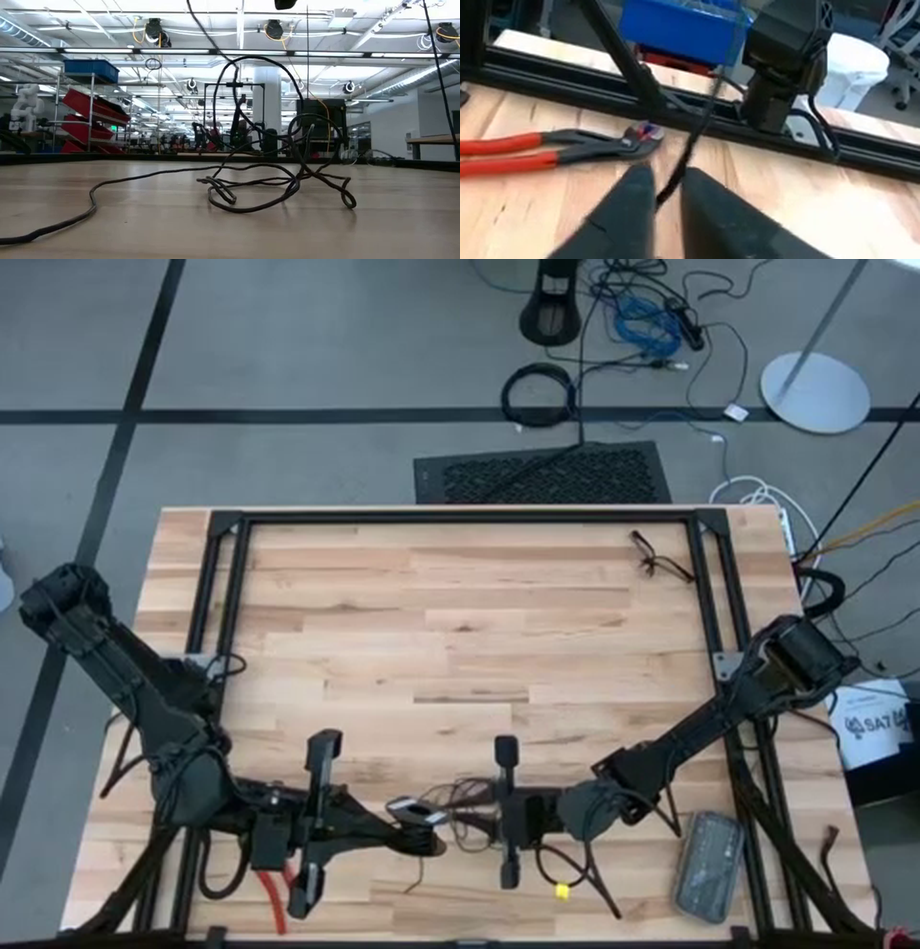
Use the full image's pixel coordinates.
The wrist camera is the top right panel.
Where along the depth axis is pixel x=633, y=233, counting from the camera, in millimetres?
71
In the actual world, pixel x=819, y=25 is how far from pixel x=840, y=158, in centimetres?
17.8
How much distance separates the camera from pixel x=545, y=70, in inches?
21.3
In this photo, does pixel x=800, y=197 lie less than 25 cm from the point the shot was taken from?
No
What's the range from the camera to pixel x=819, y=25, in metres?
0.502
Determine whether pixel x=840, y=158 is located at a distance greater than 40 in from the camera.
No
